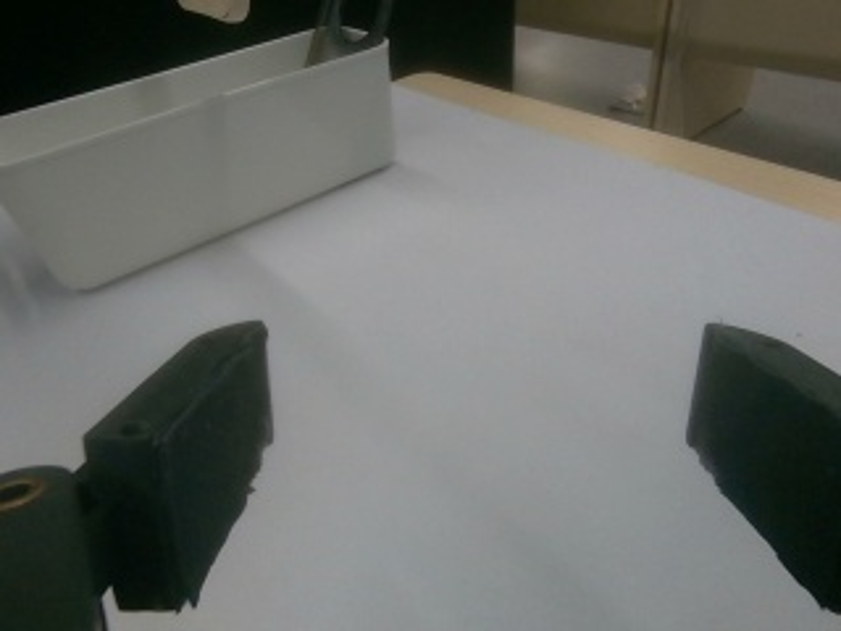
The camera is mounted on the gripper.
> Can you estimate how long the bin @ <190, 151> is?
(A) 12.7cm
(B) 6.2cm
(C) 52.9cm
(D) 25.9cm
(D) 25.9cm
